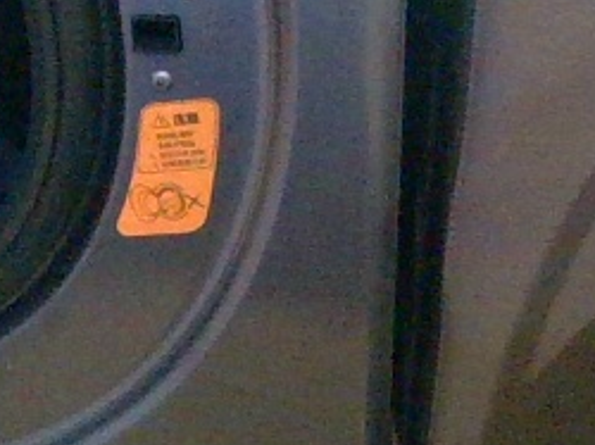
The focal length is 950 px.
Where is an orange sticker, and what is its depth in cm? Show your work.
Pixel: (172, 165)
Edge pixels: (137, 162), (214, 176)
Apparent size = sqrt((214 - 137)^2 + (176 - 162)^2) = 78 px
Real size: about 3.1 cm
Distance = focal length * real size / apparent size = 950 * 3.1 / 78 = 37.8 cm
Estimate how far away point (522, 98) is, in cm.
36.4
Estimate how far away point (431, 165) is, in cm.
39.6
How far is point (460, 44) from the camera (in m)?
0.359
